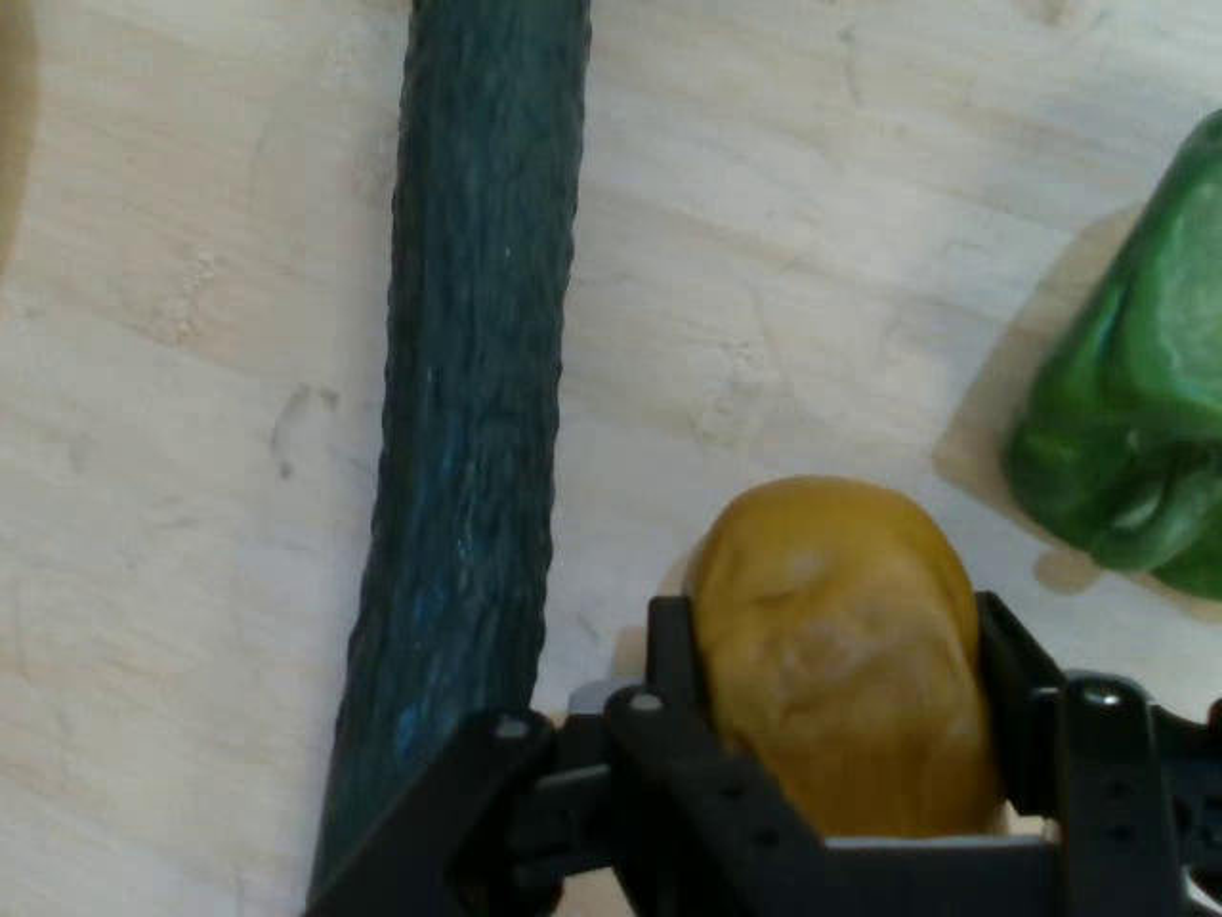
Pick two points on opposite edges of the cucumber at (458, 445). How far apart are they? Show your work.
True span ~ 3.3 cm
Edges: (383, 437), (552, 456)
Span in pixels = sqrt((552 - 383)**2 + (456 - 437)**2) = 170 px
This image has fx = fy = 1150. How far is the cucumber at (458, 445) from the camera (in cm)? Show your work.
Depth = focal length * true span / span in pixels = 1150 * 3.3 / 170 = 22.3 cm
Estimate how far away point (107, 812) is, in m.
0.233
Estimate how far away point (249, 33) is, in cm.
27.9
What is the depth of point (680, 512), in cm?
23.9
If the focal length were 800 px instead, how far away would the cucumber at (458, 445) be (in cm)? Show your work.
Depth = focal length * true span / span in pixels = 800 * 3.3 / 170 = 15.5 cm
